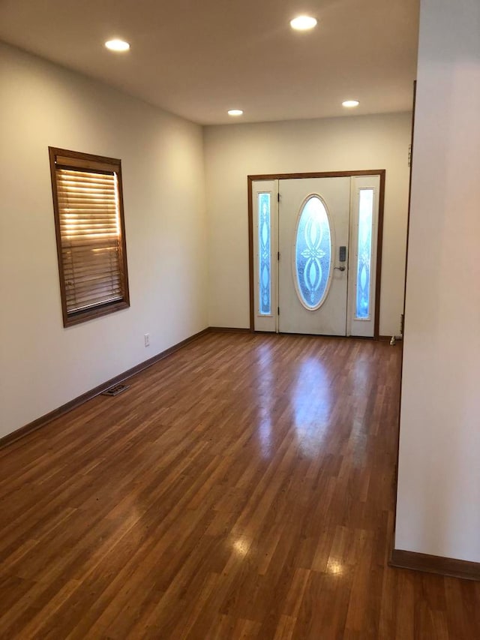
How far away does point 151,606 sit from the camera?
2004 mm

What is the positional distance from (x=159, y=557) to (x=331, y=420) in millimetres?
1871

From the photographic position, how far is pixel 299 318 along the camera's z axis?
6469 mm

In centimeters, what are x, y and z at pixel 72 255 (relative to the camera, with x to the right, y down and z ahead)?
(-135, -52, 405)

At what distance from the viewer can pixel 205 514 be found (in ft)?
8.64

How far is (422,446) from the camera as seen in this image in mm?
2125

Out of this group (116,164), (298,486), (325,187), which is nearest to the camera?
(298,486)

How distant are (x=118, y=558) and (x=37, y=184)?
8.52 feet

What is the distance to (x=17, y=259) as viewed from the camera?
346cm

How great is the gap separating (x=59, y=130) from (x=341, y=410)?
3.06m

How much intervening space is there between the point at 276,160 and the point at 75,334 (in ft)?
11.3

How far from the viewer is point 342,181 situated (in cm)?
599

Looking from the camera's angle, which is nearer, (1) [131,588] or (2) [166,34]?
(1) [131,588]

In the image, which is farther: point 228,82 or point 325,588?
point 228,82

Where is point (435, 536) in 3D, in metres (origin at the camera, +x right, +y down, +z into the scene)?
(0.84, 0.93, 2.17)

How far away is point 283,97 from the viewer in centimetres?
478

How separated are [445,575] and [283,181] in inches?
195

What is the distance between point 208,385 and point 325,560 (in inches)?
100.0

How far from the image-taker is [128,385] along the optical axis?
470cm

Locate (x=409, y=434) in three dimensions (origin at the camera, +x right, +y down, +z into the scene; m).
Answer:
(0.71, 0.48, 2.13)

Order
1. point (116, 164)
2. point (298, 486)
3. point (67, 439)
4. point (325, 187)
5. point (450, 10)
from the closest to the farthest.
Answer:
point (450, 10) < point (298, 486) < point (67, 439) < point (116, 164) < point (325, 187)

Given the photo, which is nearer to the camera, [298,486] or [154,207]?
[298,486]

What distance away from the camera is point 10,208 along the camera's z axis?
337 centimetres
